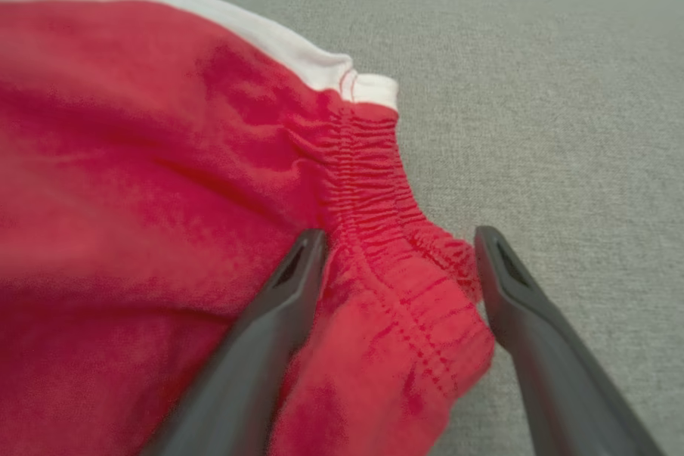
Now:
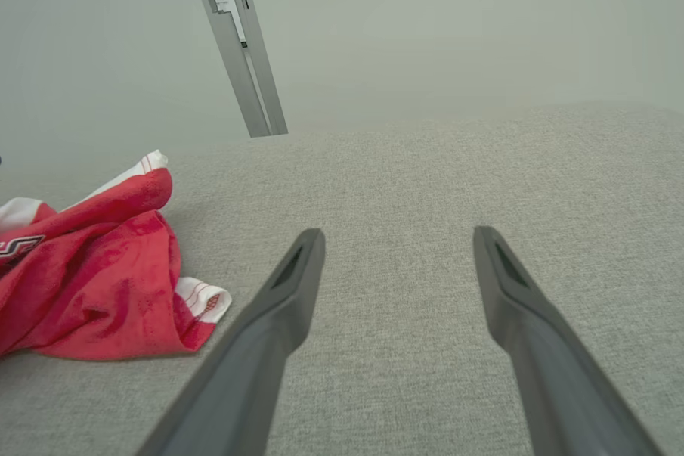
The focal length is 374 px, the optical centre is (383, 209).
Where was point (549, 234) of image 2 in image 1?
[578, 249]
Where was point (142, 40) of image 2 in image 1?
out of view
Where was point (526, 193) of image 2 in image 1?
[552, 155]
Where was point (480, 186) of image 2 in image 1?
[478, 125]
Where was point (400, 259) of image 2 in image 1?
hidden
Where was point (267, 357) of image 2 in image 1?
on the gripper
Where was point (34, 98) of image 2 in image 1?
out of view
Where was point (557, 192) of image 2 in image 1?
[604, 162]
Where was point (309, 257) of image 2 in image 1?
on the gripper
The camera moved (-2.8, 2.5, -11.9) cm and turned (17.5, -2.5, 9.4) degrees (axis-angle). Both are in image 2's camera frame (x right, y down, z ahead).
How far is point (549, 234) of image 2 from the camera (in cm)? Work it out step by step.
Match in image 1: (578, 249)
Lens distortion: small
With the camera's turn undone = (578, 249) rotated by (-17.5, 2.5, -9.4) degrees = (628, 336)
Parallax in y = 336 - 234 = 102 px
Pixels from centre = 336 - 209 = 127 px
Depth = (focal length * move down - pixels from centre * move ahead) / parallax = (374 * 2.5 - 127 * (-11.9)) / 102 = (935 - (-1511.3)) / 102 = 2446.3 / 102 = 24.0 cm
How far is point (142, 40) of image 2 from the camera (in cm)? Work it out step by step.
Match in image 1: out of view, so can't triangulate
Depth: about 62.8 cm
